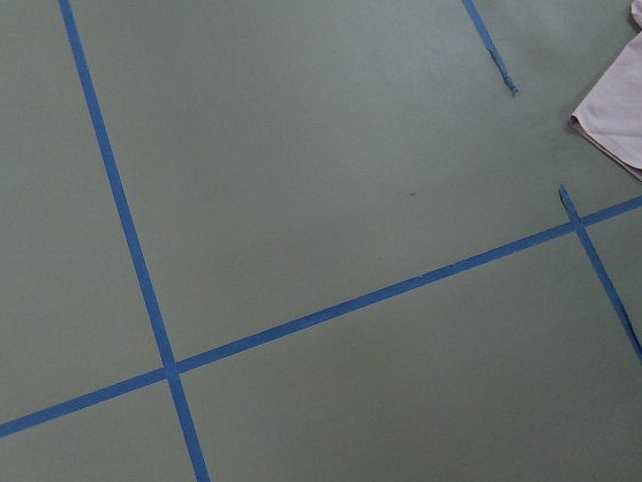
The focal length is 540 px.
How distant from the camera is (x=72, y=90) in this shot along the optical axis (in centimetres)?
50.8

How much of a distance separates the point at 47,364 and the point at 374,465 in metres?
0.284

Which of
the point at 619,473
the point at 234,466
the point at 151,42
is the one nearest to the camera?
the point at 234,466

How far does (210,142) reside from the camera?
1.667 feet

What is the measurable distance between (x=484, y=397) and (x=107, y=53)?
0.478 metres

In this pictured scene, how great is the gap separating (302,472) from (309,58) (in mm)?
388

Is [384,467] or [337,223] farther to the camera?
[337,223]

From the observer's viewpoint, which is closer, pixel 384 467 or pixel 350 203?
pixel 384 467

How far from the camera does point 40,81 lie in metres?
0.507

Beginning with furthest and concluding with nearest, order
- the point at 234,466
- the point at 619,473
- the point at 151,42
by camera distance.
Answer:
the point at 151,42, the point at 619,473, the point at 234,466

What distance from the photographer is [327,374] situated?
18.18 inches

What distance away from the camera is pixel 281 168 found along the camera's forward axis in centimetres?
50.8

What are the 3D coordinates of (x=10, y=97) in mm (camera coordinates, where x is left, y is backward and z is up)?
(292, -500, 135)

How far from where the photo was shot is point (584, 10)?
59.1cm

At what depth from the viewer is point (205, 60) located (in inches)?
20.87

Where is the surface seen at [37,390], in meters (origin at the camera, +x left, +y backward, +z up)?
(0.233, -0.435, -0.123)

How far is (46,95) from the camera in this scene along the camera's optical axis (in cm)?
50.4

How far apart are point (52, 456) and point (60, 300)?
12.6 centimetres

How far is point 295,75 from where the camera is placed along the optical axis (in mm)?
535

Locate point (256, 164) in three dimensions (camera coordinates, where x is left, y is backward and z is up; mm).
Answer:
(61, -507, 73)

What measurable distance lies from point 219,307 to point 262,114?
19.1 cm

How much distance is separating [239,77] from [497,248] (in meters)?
0.299

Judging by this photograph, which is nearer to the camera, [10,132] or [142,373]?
[142,373]
